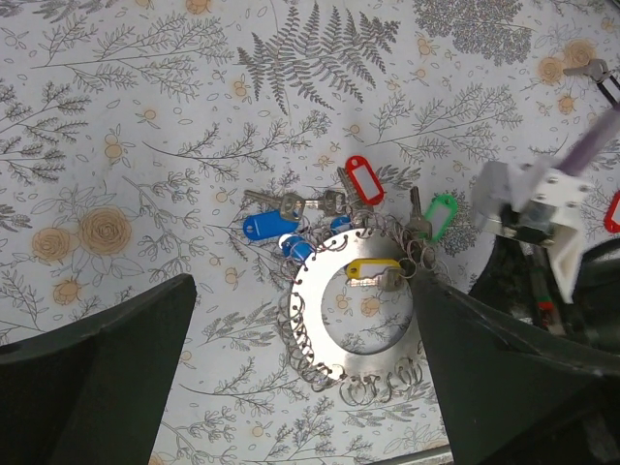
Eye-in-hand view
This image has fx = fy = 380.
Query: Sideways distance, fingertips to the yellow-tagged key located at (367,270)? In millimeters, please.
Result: right: 53mm
